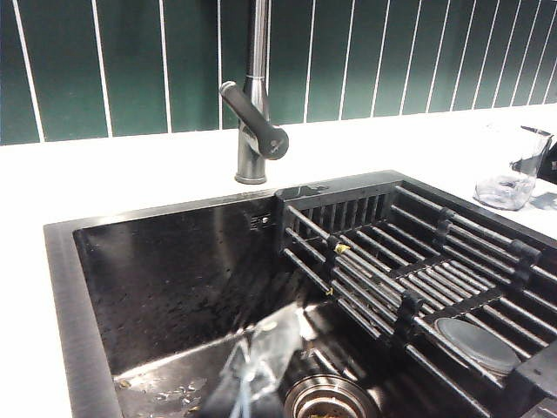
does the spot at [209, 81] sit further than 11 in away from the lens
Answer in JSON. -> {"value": true}
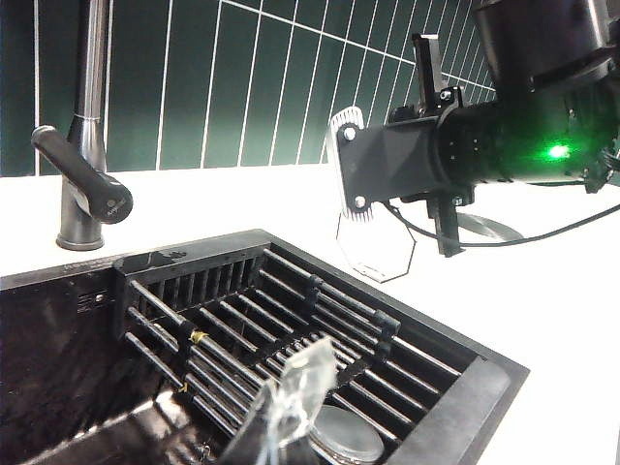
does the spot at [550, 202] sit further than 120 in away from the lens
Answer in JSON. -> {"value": false}
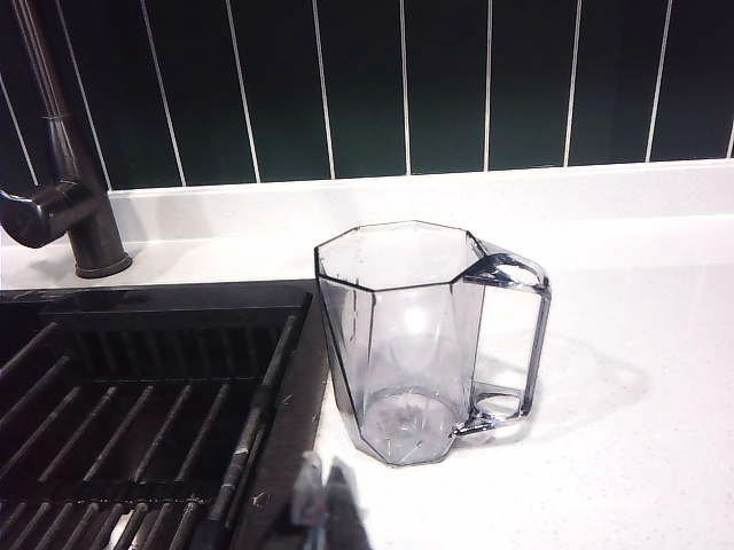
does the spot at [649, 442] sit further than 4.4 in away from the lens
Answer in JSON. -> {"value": true}
